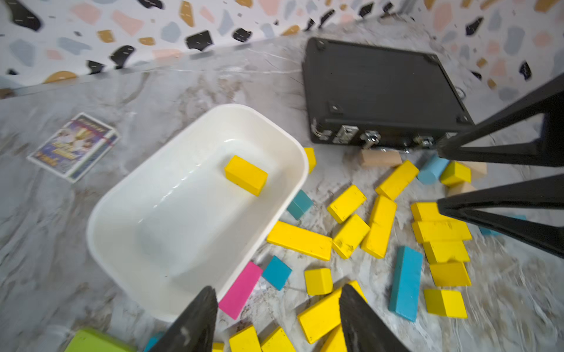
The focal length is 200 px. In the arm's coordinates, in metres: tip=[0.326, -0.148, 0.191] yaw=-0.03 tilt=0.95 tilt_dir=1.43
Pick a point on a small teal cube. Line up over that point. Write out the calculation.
Small teal cube: pixel (277, 272)
Where the gripper would land: (258, 293)
Offset right in the image ≈ 0.022 m
Offset up in the image ≈ 0.024 m
Image right, in the arm's axes = (cos(yaw), sin(yaw)) = (cos(-0.03), sin(-0.03)) = (1.000, -0.030)
Image up, in the arm's axes = (-sin(yaw), cos(yaw)) = (0.030, 1.000)
Move = offset right × image right + offset up × image up = 0.022 × (1.000, -0.030) + 0.024 × (0.030, 1.000) = (0.023, 0.023) m
Goal = tip + move = (0.326, -0.148) + (0.023, 0.023) = (0.349, -0.125) m
Distance to move = √(0.023² + 0.023²) = 0.033 m
Lined up before the move (within 0.02 m)? 0.033 ≥ 0.02, so no
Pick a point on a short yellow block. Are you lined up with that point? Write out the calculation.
Short yellow block: pixel (406, 171)
Where the gripper would land: (258, 293)
Offset right in the image ≈ 0.253 m
Offset up in the image ≈ 0.178 m
Image right, in the arm's axes = (cos(yaw), sin(yaw)) = (cos(-0.03), sin(-0.03)) = (1.000, -0.030)
Image up, in the arm's axes = (-sin(yaw), cos(yaw)) = (0.030, 1.000)
Move = offset right × image right + offset up × image up = 0.253 × (1.000, -0.030) + 0.178 × (0.030, 1.000) = (0.258, 0.170) m
Goal = tip + move = (0.326, -0.148) + (0.258, 0.170) = (0.584, 0.022) m
Distance to move = √(0.258² + 0.170²) = 0.309 m
Lined up (within 0.02 m)? 0.309 ≥ 0.02, so no
